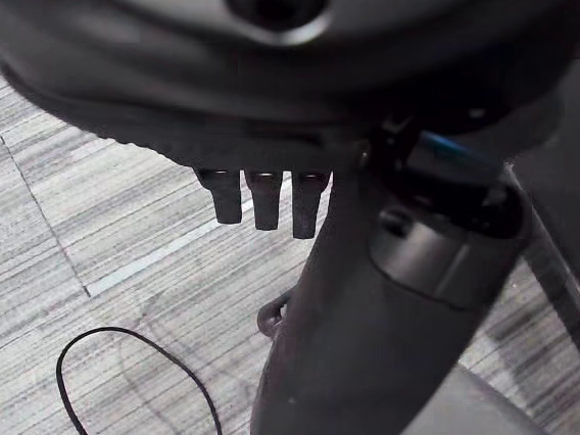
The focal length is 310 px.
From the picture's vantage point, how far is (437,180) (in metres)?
0.056

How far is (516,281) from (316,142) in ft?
2.342

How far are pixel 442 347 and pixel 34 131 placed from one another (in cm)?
73.7

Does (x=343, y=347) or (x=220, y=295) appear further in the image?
(x=220, y=295)

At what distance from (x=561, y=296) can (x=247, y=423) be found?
666 millimetres

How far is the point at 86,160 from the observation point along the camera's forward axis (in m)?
0.578

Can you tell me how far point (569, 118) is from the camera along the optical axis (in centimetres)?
23.4

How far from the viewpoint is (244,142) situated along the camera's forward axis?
6.4 centimetres

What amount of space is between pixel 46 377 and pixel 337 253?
68.4 centimetres

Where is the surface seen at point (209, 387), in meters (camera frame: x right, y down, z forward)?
(-0.139, 0.298, 0.532)

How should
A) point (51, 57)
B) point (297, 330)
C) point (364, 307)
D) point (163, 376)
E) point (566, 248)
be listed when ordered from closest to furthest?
point (51, 57)
point (364, 307)
point (297, 330)
point (566, 248)
point (163, 376)

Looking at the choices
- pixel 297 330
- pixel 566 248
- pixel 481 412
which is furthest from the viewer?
pixel 566 248

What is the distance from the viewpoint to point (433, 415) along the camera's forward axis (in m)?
0.130

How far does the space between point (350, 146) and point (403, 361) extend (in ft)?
0.190

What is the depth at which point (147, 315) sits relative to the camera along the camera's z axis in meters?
0.545

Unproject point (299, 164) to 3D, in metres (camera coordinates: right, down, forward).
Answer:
(0.002, -0.012, 0.073)

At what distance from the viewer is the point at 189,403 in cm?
52.6

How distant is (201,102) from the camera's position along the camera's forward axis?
49 mm

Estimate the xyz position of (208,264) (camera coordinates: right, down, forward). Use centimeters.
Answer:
(-14.5, 8.6, 55.8)

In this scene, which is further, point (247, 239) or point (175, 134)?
point (247, 239)

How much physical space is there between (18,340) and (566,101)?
31.61 inches

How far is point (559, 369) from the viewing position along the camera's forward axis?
1.904ft

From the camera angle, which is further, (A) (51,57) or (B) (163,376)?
(B) (163,376)
